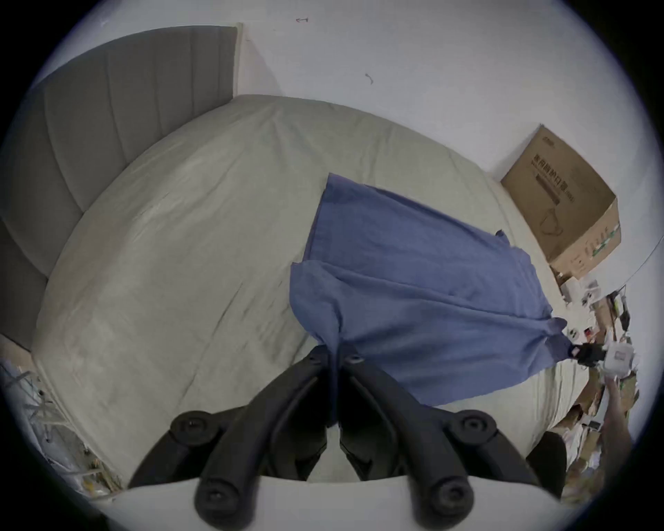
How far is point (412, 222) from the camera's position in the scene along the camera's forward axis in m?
0.315

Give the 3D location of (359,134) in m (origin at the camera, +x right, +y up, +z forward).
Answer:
(0.081, 0.390, 0.492)

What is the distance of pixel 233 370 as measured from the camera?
0.153m

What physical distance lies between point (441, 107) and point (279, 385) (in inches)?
42.38

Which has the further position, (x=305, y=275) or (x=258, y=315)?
(x=305, y=275)

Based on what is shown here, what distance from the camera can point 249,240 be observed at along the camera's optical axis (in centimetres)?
22.7

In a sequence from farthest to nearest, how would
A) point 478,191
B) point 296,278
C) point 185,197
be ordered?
point 478,191 > point 185,197 > point 296,278

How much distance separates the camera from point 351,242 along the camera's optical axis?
0.262 meters

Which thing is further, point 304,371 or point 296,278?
point 296,278

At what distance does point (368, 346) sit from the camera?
19.6cm

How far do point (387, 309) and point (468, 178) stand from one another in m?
0.680

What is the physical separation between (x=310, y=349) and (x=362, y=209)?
8.62 inches

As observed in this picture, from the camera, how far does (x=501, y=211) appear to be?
0.520 meters

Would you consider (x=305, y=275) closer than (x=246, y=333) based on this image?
No

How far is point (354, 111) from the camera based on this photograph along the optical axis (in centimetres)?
65.5

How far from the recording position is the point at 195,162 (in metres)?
0.288

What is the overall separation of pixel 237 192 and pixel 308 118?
0.416 m

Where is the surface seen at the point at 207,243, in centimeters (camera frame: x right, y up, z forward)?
(-15.5, 2.8, 21.2)

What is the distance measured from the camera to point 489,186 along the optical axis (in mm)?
631

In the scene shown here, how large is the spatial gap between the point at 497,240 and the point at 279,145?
55.1 cm

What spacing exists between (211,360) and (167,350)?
53mm

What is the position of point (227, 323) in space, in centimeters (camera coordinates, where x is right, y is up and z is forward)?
(-10.5, -5.7, 17.4)

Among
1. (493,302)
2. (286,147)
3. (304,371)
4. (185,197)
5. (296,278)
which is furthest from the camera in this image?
(286,147)
